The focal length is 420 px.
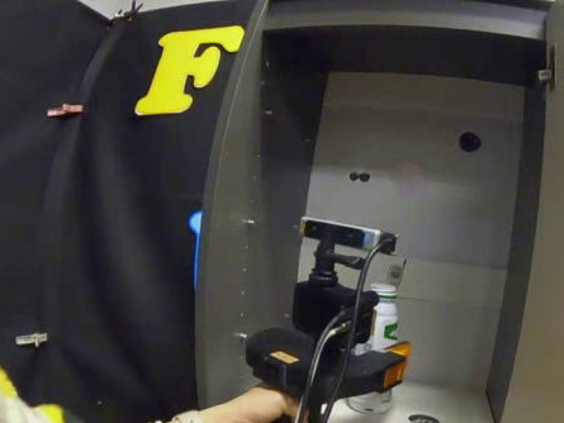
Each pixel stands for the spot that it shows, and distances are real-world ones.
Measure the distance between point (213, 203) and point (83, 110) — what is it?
884 millimetres

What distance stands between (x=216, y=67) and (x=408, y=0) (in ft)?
2.086

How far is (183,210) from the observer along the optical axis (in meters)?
0.926

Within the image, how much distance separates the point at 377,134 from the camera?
67.1cm

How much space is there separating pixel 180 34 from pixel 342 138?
0.674m

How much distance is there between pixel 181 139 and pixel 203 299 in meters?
0.639

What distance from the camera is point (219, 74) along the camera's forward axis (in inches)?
37.68

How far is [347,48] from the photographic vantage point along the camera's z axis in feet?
1.804

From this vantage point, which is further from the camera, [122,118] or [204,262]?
[122,118]

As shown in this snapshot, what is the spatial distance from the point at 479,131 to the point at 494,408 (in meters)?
0.502

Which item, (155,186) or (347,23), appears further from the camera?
(155,186)

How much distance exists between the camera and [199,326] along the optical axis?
1.364ft

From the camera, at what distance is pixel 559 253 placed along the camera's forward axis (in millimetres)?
237

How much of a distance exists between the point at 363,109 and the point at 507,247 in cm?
36.4

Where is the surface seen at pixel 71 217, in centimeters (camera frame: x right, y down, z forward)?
(-57.5, -1.2, 99.8)

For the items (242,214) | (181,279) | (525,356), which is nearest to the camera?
(525,356)

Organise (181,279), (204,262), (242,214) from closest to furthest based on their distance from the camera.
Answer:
(204,262)
(242,214)
(181,279)

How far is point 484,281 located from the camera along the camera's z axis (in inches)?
21.92

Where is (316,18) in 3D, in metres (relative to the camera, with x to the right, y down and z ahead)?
(0.022, -0.271, 0.452)

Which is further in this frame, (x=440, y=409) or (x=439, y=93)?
(x=439, y=93)

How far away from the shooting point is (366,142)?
26.56 inches

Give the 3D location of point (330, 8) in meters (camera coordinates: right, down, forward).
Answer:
(0.037, -0.289, 0.449)

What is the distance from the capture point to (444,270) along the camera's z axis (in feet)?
1.918
